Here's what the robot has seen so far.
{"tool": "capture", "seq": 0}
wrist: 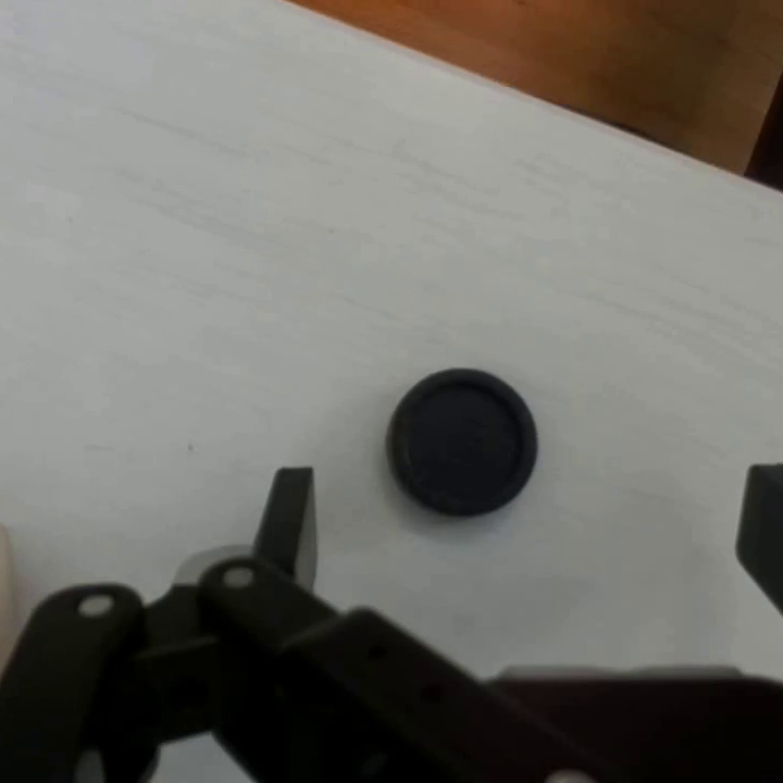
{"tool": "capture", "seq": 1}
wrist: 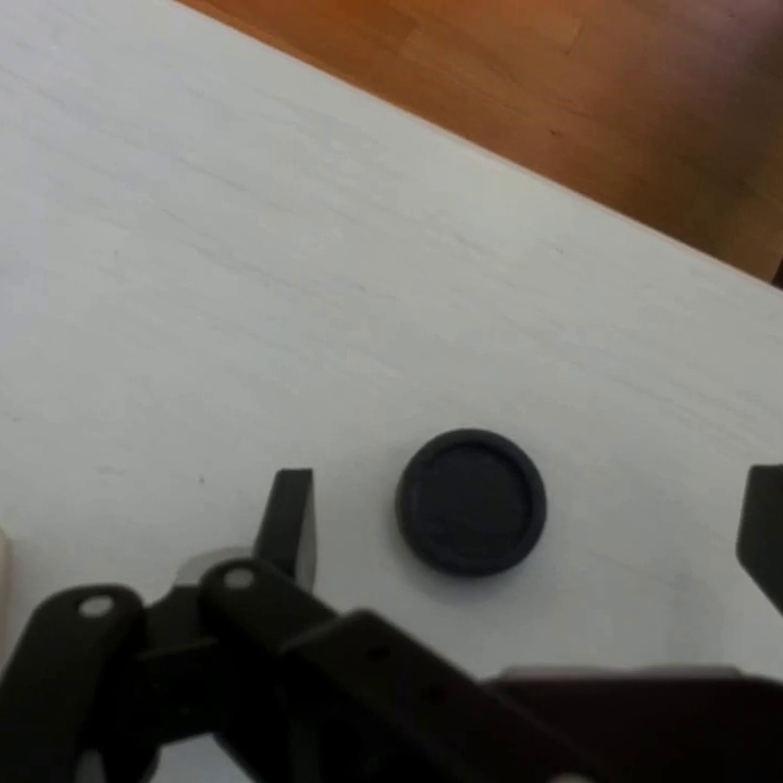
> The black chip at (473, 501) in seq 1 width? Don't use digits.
three centimetres
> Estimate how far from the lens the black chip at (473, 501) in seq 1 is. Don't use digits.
seventeen centimetres
